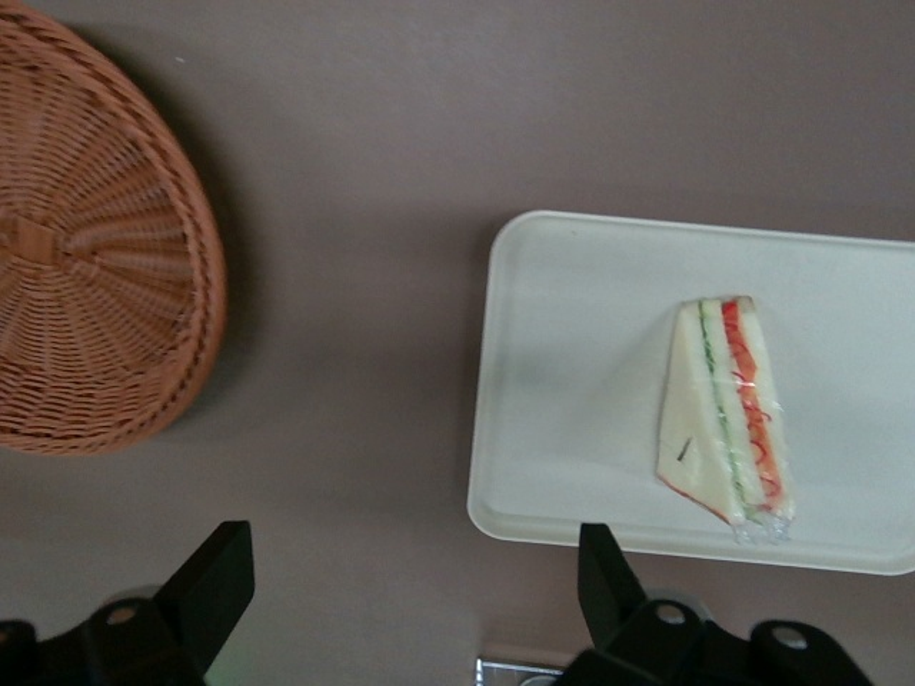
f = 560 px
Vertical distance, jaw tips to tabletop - 24.6 cm
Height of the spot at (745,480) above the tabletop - 9.8 cm
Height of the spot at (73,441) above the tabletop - 5.3 cm
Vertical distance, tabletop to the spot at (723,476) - 9.2 cm
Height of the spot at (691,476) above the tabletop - 6.3 cm
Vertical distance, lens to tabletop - 37.8 cm
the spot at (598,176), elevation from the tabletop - 0.0 cm
